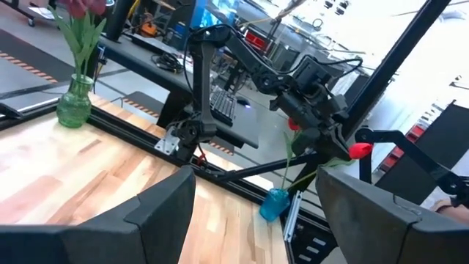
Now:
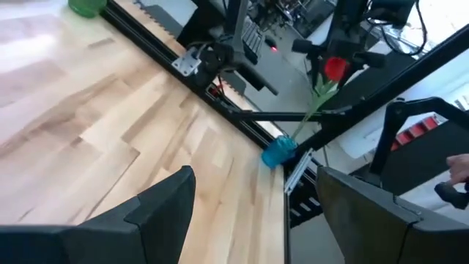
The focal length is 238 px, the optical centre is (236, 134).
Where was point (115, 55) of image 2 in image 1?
[103, 153]
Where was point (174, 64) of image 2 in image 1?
[156, 146]
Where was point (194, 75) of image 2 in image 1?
[176, 151]
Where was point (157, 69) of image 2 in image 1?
[142, 155]
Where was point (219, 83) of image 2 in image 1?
[201, 152]
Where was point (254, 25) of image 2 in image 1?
[224, 91]
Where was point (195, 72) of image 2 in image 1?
[176, 149]
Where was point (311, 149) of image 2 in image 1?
[298, 191]
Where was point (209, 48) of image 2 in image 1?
[184, 126]
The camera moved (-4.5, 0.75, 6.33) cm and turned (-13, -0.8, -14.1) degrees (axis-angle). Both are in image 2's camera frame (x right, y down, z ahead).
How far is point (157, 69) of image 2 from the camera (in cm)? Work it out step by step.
Same point in image 1: (142, 155)
Lens distortion: small
Corrected for the turn = (142, 155) rotated by (13, 0.8, 14.1) degrees = (149, 78)
Disparity in y = 78 - 69 = 9 px, too small to triangulate
Depth by eye ~ 60.2 cm
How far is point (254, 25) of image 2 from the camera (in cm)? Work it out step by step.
Same point in image 1: (224, 91)
Lens distortion: small
Corrected for the turn = (224, 91) rotated by (13, 0.8, 14.1) degrees = (245, 31)
Disparity in x = 245 - 254 = -9 px, too small to triangulate
Depth by eye ~ 127.4 cm
